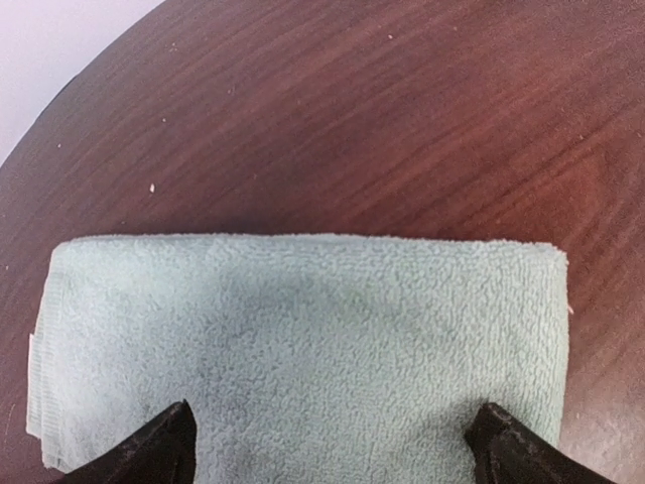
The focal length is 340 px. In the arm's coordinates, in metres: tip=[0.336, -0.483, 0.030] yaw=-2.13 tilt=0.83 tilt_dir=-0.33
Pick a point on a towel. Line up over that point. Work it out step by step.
Towel: at (330, 358)
Where the gripper would land: (337, 426)
Offset right in the picture ≈ -0.002 m
Offset up in the picture ≈ 0.022 m
Picture right, in the arm's axes = (cos(yaw), sin(yaw)) = (cos(-2.13), sin(-2.13)) = (-0.531, -0.848)
Picture up, in the arm's axes = (-sin(yaw), cos(yaw)) = (0.848, -0.531)
Move = offset right × picture right + offset up × picture up = -0.002 × (-0.531, -0.848) + 0.022 × (0.848, -0.531) = (0.020, -0.010) m
Target = tip + move = (0.336, -0.483) + (0.020, -0.010) = (0.356, -0.493) m
Distance to move = √(0.020² + (-0.010)²) = 0.022 m
Lined up to begin with (within 0.02 m)? 0.022 ≥ 0.02, so no
